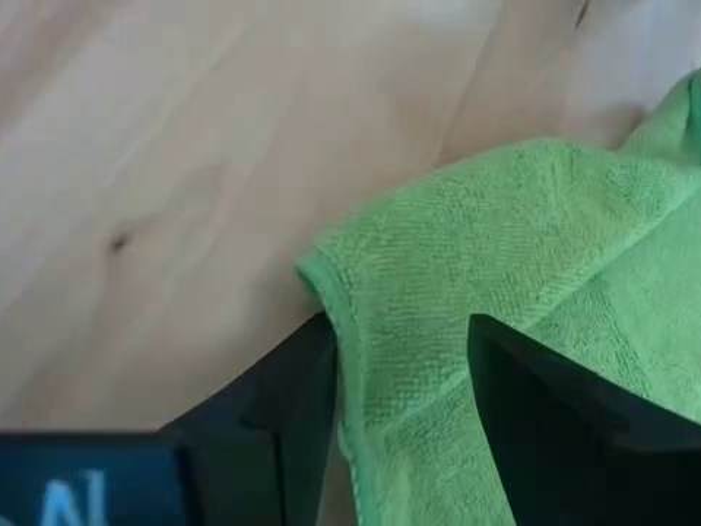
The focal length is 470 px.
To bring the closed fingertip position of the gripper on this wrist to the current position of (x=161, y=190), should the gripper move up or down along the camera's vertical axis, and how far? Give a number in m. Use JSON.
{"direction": "up", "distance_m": 0.034}

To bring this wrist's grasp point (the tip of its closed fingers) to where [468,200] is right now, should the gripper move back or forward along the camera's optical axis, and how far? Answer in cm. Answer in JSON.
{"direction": "forward", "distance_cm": 3.8}

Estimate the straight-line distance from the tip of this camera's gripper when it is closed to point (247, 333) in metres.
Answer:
0.03

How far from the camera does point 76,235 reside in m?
0.10

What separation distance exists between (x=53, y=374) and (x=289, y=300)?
52mm

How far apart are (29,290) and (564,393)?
95 mm

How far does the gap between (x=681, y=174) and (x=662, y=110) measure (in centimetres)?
4.2

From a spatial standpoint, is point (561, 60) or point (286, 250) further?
point (561, 60)

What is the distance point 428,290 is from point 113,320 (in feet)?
0.26

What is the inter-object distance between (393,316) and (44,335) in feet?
0.26

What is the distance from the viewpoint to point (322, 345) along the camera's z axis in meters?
0.09

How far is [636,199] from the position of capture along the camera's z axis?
19.0cm

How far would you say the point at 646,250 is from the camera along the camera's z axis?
0.20 metres

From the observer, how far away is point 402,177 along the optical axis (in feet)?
0.49

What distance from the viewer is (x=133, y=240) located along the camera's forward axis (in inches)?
3.98

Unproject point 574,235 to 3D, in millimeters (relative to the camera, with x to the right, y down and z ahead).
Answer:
(79, -10, 168)

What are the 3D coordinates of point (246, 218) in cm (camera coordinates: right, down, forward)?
(-2.6, -1.1, 11.7)

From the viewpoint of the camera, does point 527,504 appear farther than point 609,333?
No

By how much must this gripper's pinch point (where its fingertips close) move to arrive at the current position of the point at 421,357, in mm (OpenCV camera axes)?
(9, 7, 17)

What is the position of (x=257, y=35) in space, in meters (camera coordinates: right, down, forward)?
(-0.025, -0.061, 0.128)

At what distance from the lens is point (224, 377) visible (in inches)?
4.21

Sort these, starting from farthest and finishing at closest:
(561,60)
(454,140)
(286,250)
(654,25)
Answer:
(654,25)
(561,60)
(454,140)
(286,250)

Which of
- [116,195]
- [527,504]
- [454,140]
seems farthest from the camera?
[454,140]

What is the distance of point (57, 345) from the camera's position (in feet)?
0.30

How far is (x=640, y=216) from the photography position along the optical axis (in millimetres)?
189

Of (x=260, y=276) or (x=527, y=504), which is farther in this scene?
(x=260, y=276)
